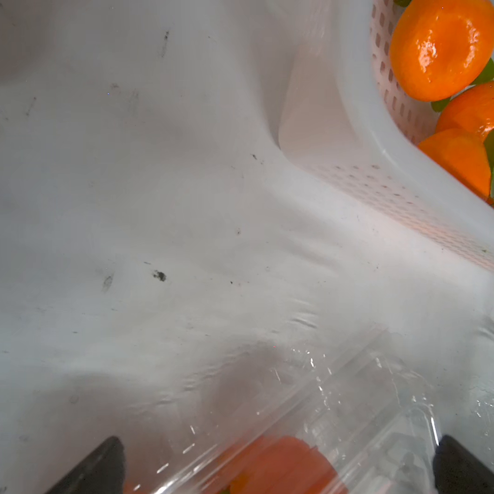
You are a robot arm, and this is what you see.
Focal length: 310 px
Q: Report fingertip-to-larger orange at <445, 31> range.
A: 238 mm
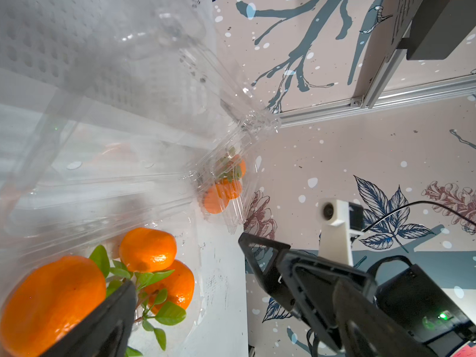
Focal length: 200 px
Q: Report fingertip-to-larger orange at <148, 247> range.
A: 150 mm
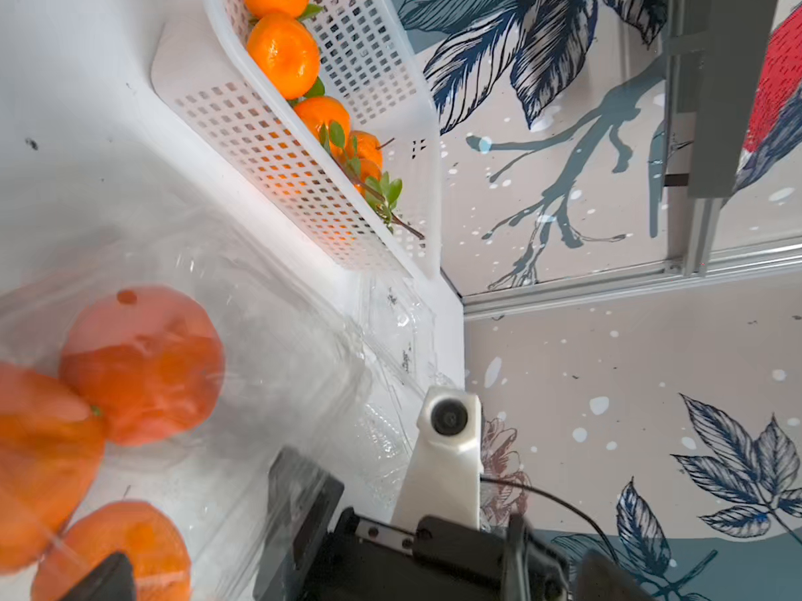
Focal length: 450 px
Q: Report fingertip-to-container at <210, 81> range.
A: 282 mm
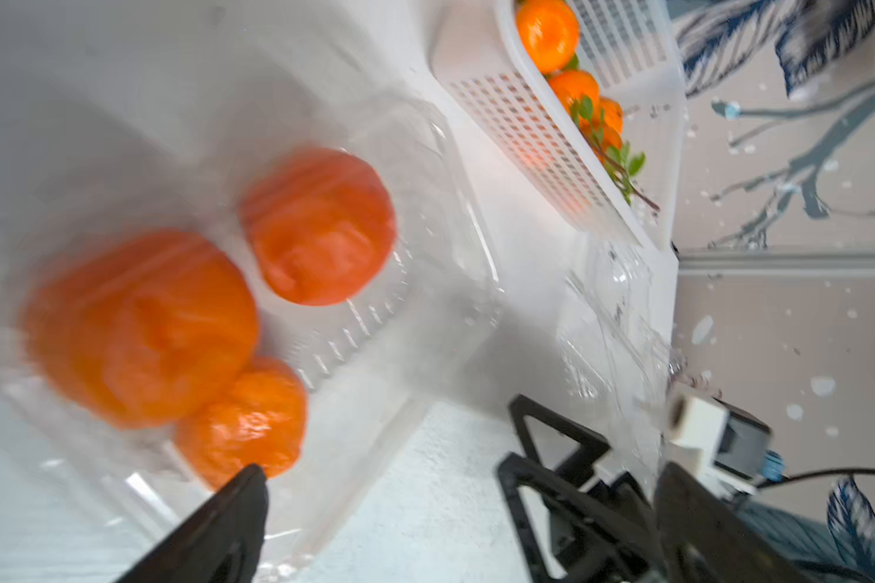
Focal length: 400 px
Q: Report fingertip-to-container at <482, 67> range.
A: 251 mm
